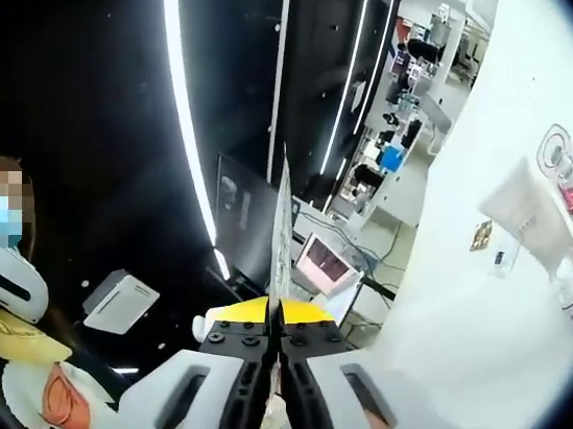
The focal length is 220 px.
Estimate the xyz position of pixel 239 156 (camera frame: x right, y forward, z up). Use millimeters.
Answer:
(-661, 2996, 825)

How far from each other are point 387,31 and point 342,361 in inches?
267.25

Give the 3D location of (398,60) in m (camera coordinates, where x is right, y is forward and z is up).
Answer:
(2.620, 3.631, 3.444)

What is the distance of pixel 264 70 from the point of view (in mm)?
2366

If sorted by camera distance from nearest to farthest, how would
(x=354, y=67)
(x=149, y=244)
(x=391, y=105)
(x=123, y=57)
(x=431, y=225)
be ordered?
(x=431, y=225)
(x=123, y=57)
(x=149, y=244)
(x=354, y=67)
(x=391, y=105)

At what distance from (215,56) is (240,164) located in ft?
5.97

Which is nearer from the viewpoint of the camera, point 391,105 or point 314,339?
point 314,339

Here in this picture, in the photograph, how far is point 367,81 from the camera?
4864 millimetres

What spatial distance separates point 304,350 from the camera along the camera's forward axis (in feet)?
0.22

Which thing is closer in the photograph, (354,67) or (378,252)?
(378,252)

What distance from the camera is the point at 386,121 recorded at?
4839mm

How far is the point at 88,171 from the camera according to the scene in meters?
1.34

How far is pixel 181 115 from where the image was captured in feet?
5.21

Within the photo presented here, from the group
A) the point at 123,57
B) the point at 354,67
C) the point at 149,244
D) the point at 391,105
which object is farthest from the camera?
the point at 391,105

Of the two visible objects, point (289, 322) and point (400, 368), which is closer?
point (289, 322)

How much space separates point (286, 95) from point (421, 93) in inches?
84.13

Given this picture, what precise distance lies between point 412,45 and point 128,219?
5.20m

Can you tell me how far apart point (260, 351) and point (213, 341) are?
0.02m

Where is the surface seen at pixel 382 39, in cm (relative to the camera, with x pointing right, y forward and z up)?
(262.4, 400.9, 452.1)

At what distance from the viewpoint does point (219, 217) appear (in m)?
0.99

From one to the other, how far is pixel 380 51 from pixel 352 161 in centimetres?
327.1

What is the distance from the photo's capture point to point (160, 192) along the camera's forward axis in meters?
2.21

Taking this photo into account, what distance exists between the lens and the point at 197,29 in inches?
54.05
